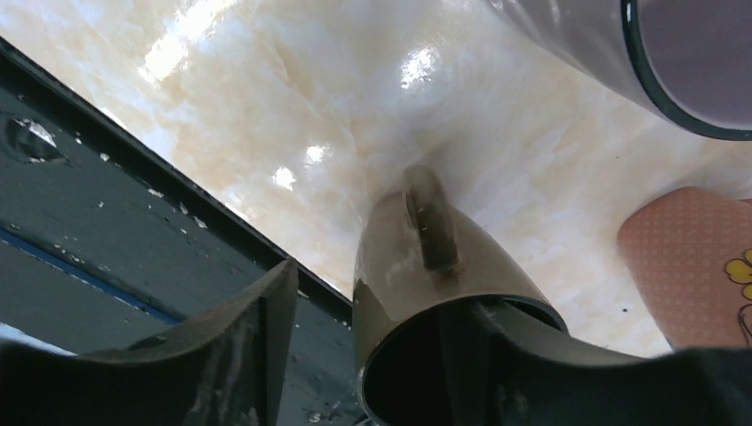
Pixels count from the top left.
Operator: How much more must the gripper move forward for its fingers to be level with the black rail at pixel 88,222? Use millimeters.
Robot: 25
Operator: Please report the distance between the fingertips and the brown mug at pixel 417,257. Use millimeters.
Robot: 26
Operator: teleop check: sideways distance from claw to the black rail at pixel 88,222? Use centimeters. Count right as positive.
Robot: -12.3
